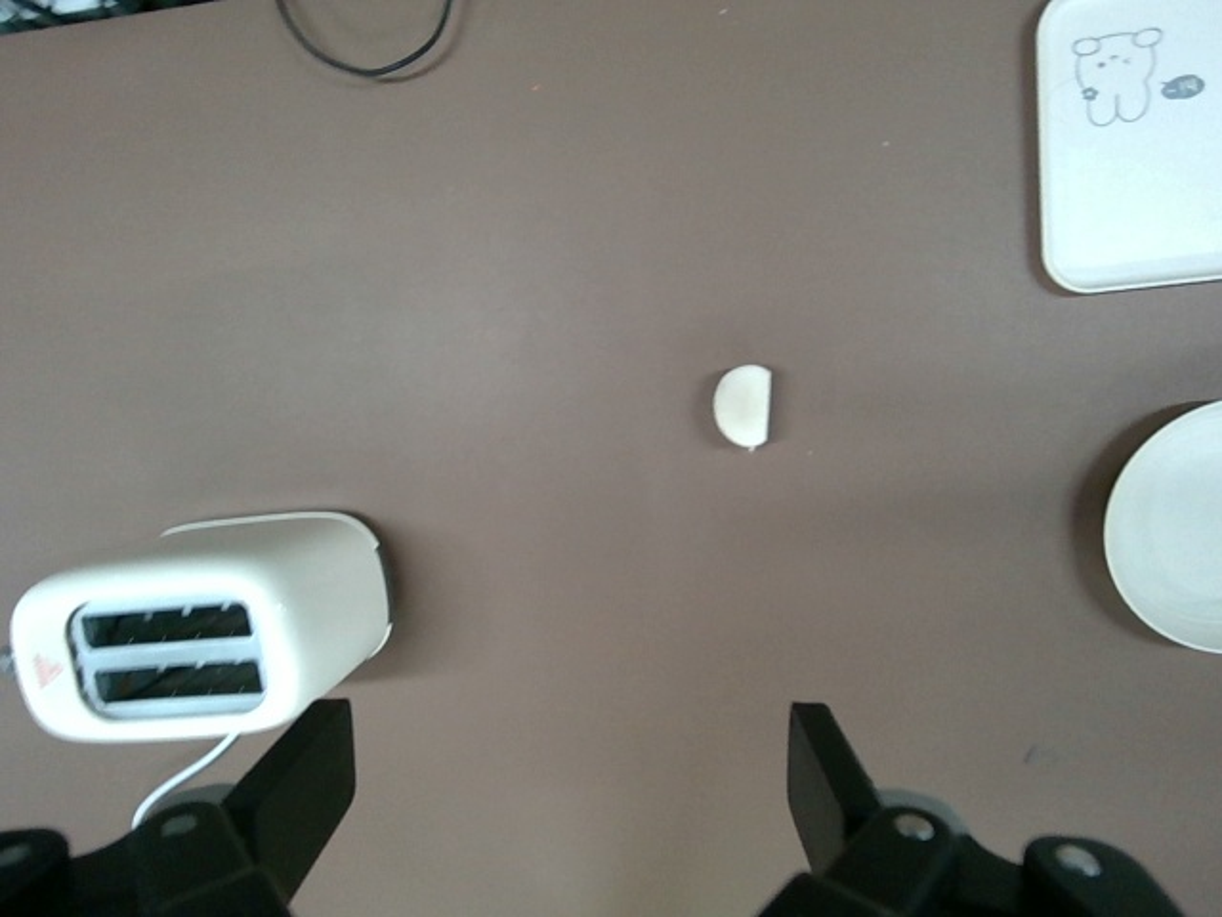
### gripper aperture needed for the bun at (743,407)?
About 4.5 centimeters.

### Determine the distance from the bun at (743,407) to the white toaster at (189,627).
46.0 centimeters

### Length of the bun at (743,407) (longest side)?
My estimate is 6.5 centimeters.

